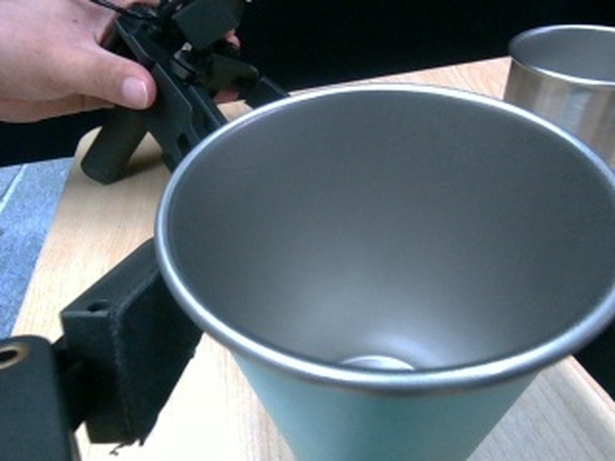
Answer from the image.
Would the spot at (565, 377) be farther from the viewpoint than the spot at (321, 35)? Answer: No.
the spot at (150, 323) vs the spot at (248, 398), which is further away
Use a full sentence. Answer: Of the spot at (150, 323) and the spot at (248, 398), the one sitting further away is the spot at (248, 398).
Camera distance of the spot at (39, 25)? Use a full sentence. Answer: From the viewpoint of this photo, the spot at (39, 25) is 212 mm away.
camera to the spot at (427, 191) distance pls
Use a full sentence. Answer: The image puts the spot at (427, 191) at a depth of 113 mm.
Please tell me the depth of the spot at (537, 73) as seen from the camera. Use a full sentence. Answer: From the viewpoint of this photo, the spot at (537, 73) is 181 mm away.
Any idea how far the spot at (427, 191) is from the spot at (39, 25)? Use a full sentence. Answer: Measured in 3D, the distance from the spot at (427, 191) to the spot at (39, 25) is 212 mm.
